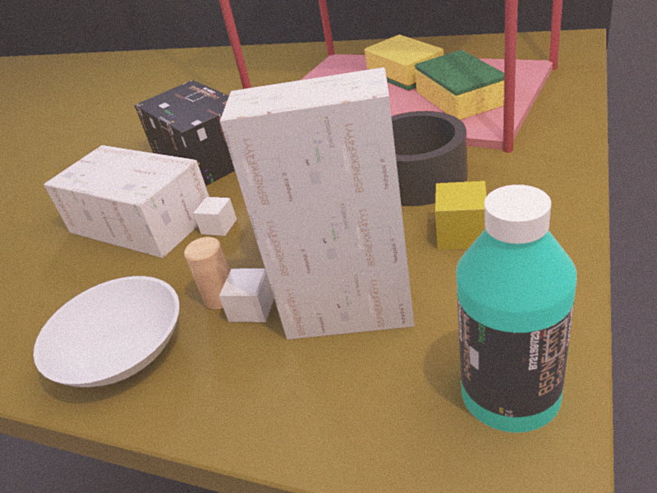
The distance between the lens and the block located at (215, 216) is 53.8 cm.
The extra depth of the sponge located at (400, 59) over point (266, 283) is 25.2 cm.
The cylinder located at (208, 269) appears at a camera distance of 44.5 cm.
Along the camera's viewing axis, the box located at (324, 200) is 35.5 cm out.
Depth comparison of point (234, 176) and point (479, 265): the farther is point (234, 176).
